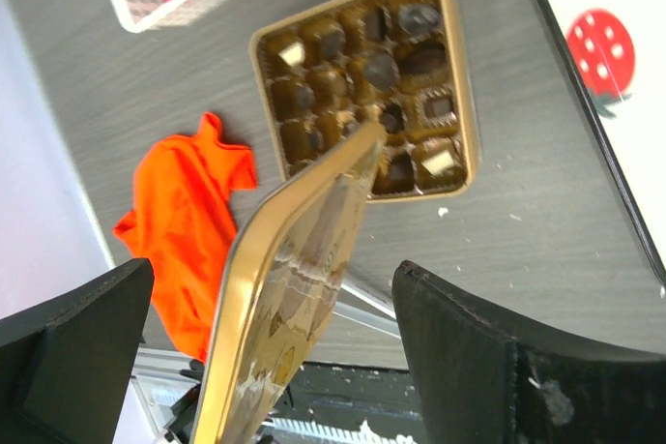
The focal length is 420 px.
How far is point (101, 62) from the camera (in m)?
0.61
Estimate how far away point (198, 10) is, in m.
0.46
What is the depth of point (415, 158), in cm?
38.5
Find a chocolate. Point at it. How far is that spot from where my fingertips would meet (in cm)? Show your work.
Where the fingertips would meet: pixel (268, 268), depth ≈ 14.9 cm
Chocolate: pixel (419, 17), depth ≈ 33.4 cm
Ahead = object depth − fingertip depth = 33.4 − 14.9 = 18.5 cm
Right of the fingertips ≈ 11.8 cm
Down from the fingertips ≈ -17.8 cm
Total distance = √(ahead² + right² + down²) = √(18.5² + 11.8² + (-17.8)²) = 28.3 cm
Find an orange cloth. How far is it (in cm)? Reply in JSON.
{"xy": [178, 228], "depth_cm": 56.1}
